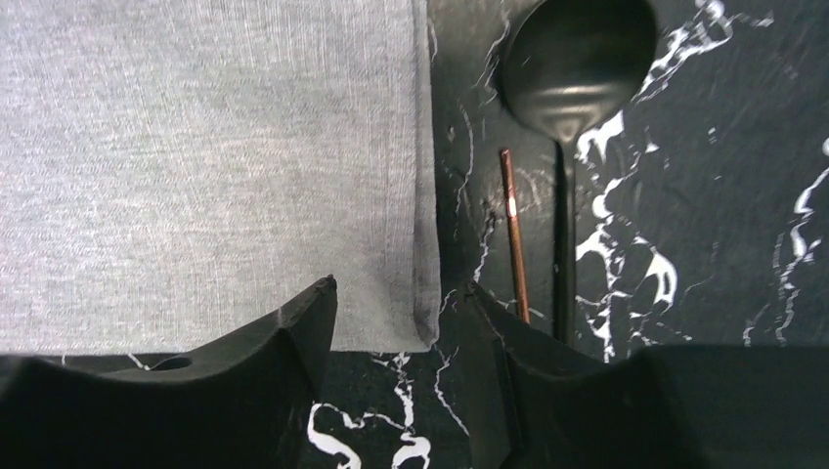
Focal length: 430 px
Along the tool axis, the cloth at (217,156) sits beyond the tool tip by 5.1 centimetres.
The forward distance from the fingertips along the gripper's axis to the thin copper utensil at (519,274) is 2.2 centimetres.
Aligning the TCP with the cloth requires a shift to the left.
